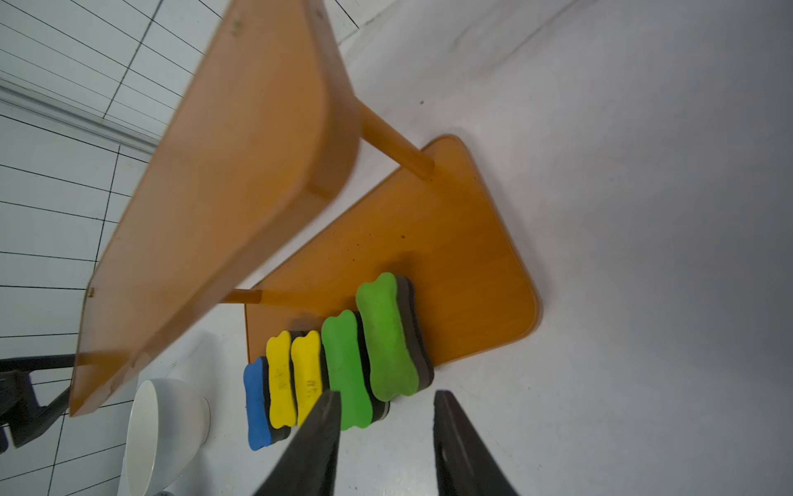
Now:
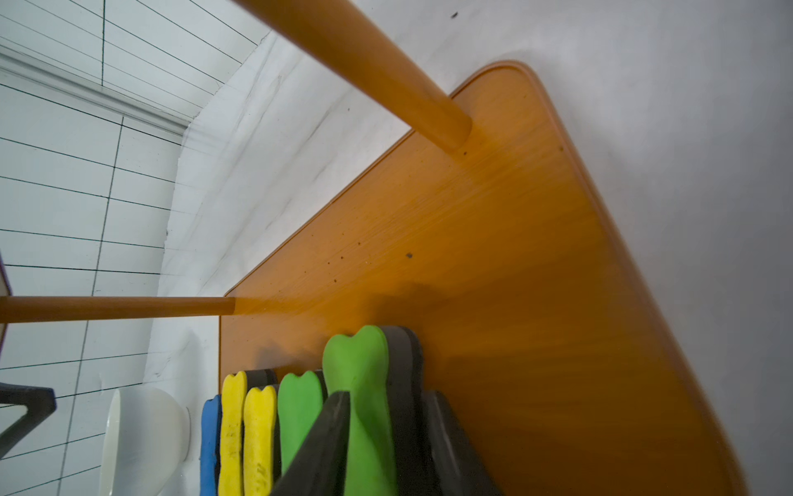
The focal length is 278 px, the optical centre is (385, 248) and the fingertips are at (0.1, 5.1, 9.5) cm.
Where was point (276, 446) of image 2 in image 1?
[323, 363]
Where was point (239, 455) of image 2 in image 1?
[289, 383]
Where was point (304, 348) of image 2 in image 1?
[331, 308]
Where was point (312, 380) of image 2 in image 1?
[349, 313]
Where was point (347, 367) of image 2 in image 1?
[373, 298]
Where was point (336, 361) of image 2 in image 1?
[365, 297]
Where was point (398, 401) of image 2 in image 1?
[404, 306]
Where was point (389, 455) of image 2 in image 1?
[401, 331]
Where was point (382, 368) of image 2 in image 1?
[394, 291]
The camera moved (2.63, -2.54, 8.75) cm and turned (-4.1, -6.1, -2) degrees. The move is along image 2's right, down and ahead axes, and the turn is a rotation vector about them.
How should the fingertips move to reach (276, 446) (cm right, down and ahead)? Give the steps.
Same point in image 1: (323, 363)
Lens distortion: small
Without the rotation = (323, 363) rotated by (4.1, 6.1, 2) degrees = (351, 337)
Disparity in y = 337 - 446 = -109 px
Pixels from centre = 337 - 248 = 89 px
Depth = (focal length * move down - pixels from centre * move ahead) / disparity = (278 * (-2.54) - 89 * 8.75) / (-109) = (-706.12 - 778.75) / (-109) = -1484.87 / (-109) = 13.6 cm
Right of the camera ≈ -5.4 cm
Down from the camera ≈ 9.0 cm
Offset = (right, down, depth) - fingertips = (-5.4, 9.0, 13.6) - (0.1, 5.1, 9.5) = (-5.5, 3.9, 4.1) cm
If I closed now, would that point be between the fingertips? no
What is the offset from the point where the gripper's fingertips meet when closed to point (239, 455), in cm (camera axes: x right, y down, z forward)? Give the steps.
Same point in image 1: (289, 383)
Lens distortion: small
Without the rotation = (289, 383) rotated by (4.1, 6.1, 2) degrees = (319, 353)
Disparity in y = 353 - 455 = -102 px
Pixels from centre = 353 - 248 = 105 px
Depth = (focal length * move down - pixels from centre * move ahead) / disparity = (278 * (-2.54) - 105 * 8.75) / (-102) = (-706.12 - 918.75) / (-102) = -1624.87 / (-102) = 15.9 cm
Right of the camera ≈ -8.4 cm
Down from the camera ≈ 11.1 cm
Offset = (right, down, depth) - fingertips = (-8.4, 11.1, 15.9) - (0.1, 5.1, 9.5) = (-8.5, 6.0, 6.4) cm
If I closed now, would that point be between the fingertips? no
